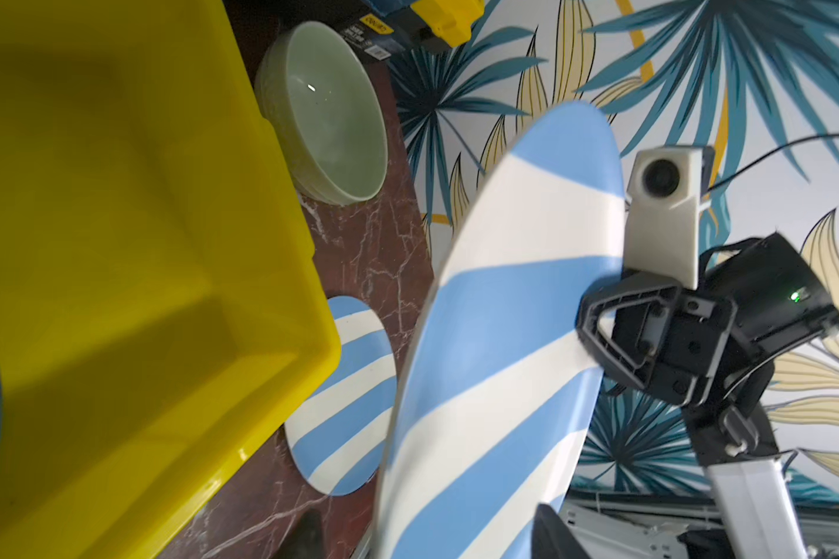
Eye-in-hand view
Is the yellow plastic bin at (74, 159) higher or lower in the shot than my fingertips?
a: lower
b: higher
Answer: b
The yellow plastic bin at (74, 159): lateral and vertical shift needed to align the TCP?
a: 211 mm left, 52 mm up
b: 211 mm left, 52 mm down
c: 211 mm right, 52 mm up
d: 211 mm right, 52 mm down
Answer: a
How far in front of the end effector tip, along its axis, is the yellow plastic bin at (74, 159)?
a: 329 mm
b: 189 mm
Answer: b
